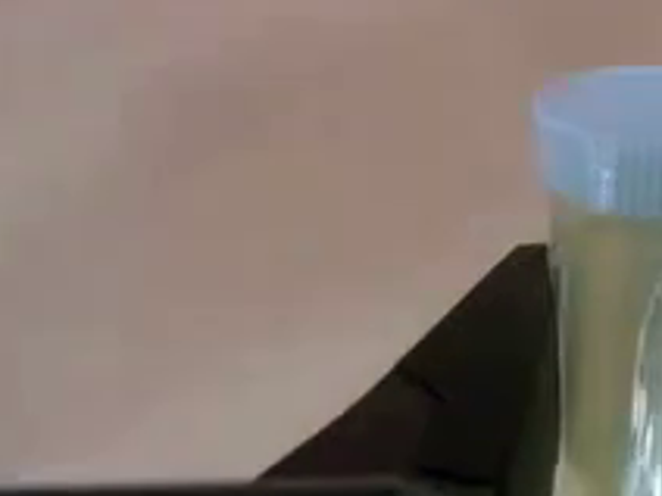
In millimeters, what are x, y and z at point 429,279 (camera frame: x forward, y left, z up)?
(201, -20, -6)

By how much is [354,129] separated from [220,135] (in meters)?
0.027

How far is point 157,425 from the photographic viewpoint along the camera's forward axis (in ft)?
0.713

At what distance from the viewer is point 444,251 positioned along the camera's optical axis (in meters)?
0.200

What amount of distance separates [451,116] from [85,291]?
8.1 centimetres

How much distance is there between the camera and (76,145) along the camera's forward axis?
219 millimetres

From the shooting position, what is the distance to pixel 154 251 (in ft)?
0.708

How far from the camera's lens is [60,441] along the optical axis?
223mm

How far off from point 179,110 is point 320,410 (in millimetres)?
66

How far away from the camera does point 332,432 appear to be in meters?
0.072

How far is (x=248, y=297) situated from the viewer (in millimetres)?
211

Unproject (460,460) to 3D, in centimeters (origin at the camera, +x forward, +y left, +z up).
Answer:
(6.6, -0.8, -1.3)

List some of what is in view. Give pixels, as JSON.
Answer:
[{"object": "slim yellow-green vial", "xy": [660, 385]}]

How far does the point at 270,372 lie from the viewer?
21.1 centimetres

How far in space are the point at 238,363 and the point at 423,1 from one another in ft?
0.263
